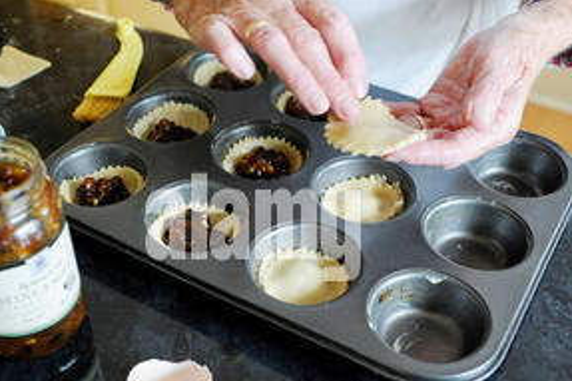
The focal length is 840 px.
the point at x=317, y=142 minus the muffin tin at x=403, y=260 depth (centimeters) ... 9.0
the glass jar at x=6, y=246 depth value (centimeters) ... 44.9
camera range to the point at x=274, y=92 (centimeters) ... 68.5
the point at x=4, y=234 depth from viewpoint (centimeters) ... 44.5
the point at x=453, y=300 z distance from camera (centimeters) ... 54.5
